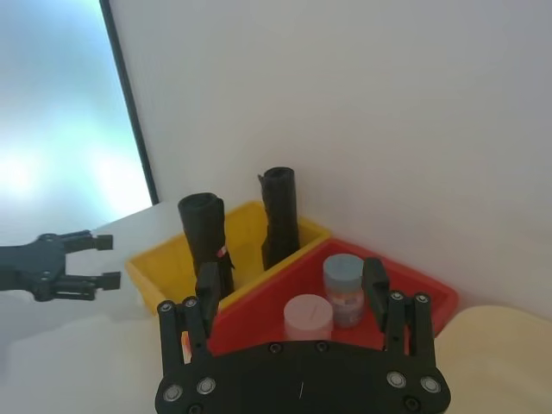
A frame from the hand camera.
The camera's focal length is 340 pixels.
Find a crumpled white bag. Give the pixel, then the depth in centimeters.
This image doesn't seem to have a crumpled white bag in it.
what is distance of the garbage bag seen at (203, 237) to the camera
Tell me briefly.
39.9 cm.
